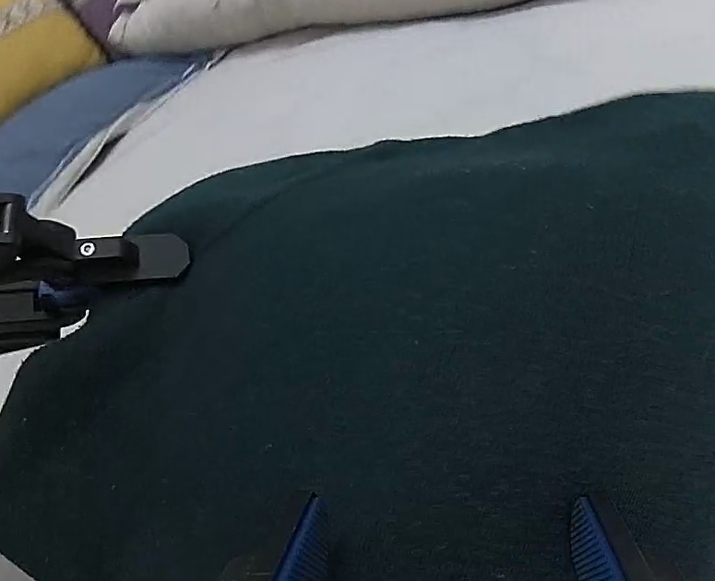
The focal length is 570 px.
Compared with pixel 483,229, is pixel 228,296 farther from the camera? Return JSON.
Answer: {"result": true}
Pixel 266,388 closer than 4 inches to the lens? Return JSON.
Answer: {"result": false}
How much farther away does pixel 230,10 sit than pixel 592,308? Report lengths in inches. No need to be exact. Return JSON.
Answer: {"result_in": 22}
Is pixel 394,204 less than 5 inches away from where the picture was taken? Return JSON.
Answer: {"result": false}
